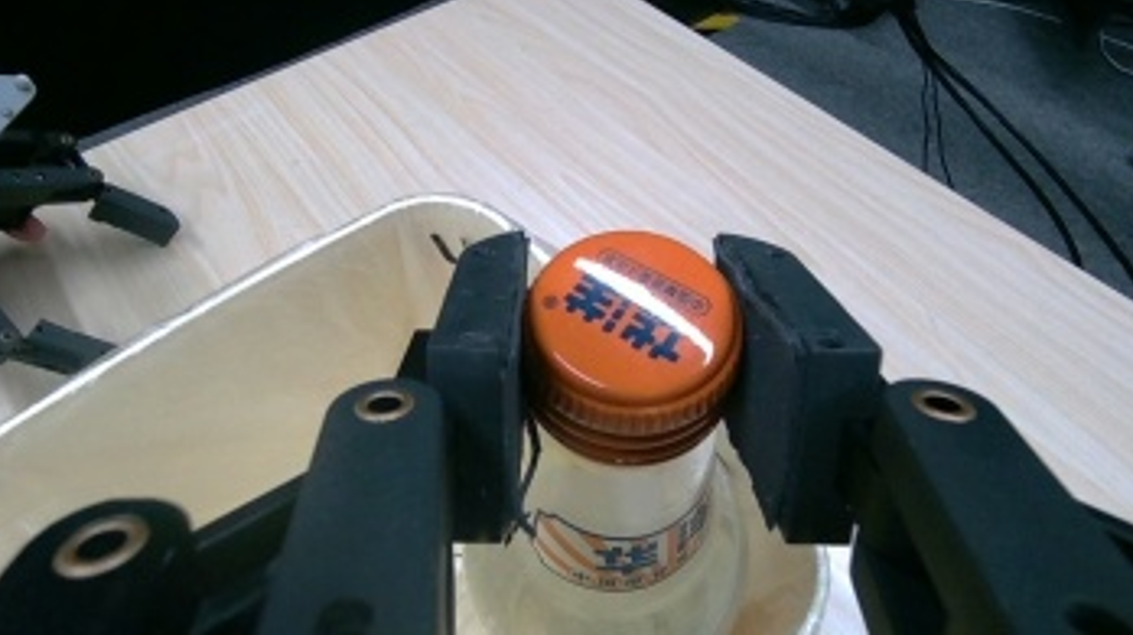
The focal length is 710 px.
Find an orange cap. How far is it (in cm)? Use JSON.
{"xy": [633, 317], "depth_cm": 8.7}
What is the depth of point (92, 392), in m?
0.178
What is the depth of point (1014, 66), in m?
1.562
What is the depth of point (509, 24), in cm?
53.1
